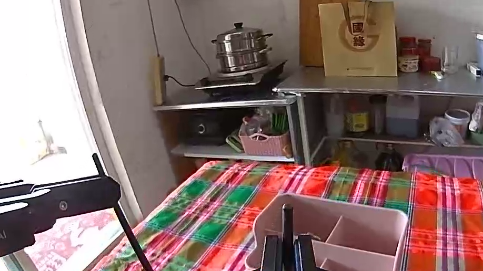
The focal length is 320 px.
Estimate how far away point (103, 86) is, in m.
1.22
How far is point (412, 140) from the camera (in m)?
1.44
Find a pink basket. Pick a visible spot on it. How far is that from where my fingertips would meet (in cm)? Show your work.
Where the fingertips would meet: pixel (286, 253), depth ≈ 12.9 cm
Pink basket: pixel (258, 145), depth ≈ 139.3 cm
Ahead = object depth − fingertip depth = 139.3 − 12.9 = 126.4 cm
Right of the fingertips ≈ -11.1 cm
Down from the fingertips ≈ -12.0 cm
Total distance = √(ahead² + right² + down²) = √(126.4² + (-11.1)² + (-12.0)²) = 127.5 cm
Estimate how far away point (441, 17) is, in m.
1.27
